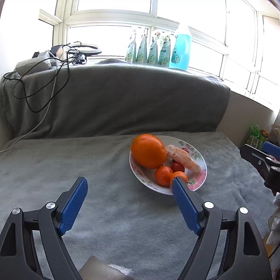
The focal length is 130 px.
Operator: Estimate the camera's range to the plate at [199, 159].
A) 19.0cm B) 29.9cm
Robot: B) 29.9cm
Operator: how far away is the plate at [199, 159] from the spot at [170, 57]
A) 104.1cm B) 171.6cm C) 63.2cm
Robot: C) 63.2cm
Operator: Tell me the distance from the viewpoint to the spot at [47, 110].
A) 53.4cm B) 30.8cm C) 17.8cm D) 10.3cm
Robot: B) 30.8cm
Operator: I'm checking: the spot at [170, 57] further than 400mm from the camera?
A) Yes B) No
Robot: A) Yes
